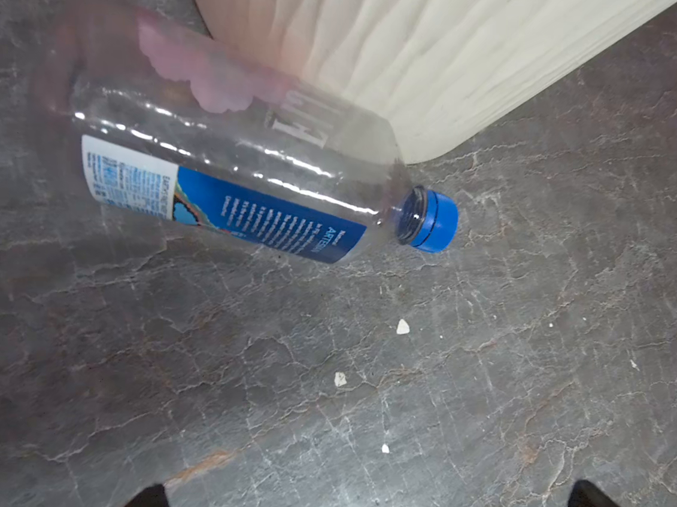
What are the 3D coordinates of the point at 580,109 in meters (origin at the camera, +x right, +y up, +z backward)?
(0.220, 0.122, -0.357)

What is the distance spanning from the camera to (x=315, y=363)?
209 millimetres

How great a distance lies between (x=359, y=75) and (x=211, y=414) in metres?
0.16

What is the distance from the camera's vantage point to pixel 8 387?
163 millimetres

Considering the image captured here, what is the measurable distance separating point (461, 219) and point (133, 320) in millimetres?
201

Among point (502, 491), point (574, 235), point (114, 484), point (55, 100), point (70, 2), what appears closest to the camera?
point (55, 100)

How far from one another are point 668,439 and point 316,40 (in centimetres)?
37.8

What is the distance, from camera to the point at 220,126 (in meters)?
0.15

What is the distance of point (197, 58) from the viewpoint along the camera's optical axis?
0.16 meters

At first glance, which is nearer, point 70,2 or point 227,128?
point 227,128

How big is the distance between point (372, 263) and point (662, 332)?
11.30 inches

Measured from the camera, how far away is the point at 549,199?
31.1cm

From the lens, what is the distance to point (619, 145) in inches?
14.53

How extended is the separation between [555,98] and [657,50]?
8.58 inches

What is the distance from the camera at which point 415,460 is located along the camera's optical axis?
21.7 cm

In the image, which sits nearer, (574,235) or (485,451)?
(485,451)

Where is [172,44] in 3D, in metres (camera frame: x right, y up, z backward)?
(-0.060, 0.072, -0.158)

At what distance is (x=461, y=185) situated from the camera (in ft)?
0.92

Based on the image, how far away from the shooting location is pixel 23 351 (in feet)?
0.55

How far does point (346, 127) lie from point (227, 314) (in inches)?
3.93

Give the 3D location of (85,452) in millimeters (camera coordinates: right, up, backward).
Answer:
(-101, -75, -166)

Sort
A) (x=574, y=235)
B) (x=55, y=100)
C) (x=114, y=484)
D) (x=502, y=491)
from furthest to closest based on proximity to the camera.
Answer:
(x=574, y=235) → (x=502, y=491) → (x=114, y=484) → (x=55, y=100)

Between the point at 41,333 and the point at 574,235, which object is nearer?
the point at 41,333
